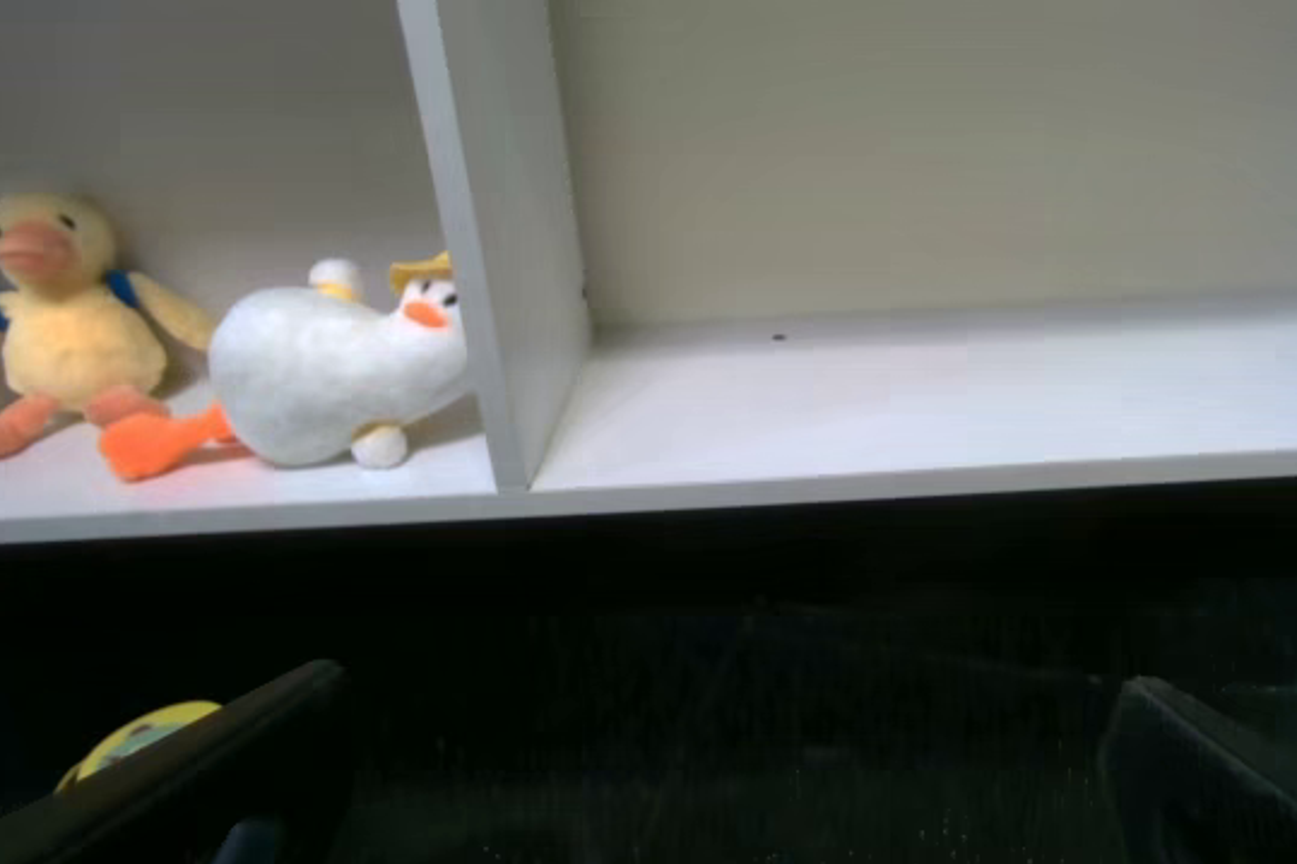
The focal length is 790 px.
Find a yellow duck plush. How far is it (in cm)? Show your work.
Position in the image: (87, 359)
Edge pixels: (90, 205), (90, 419)
Apparent size = 419 - 205 = 214 px
Physical size ≈ 10.9 cm
Depth = focal length · physical size / apparent size = 790 · 10.9 / 214 = 40.2 cm
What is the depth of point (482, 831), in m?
0.281
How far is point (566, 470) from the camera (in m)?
0.324
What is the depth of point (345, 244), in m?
0.417
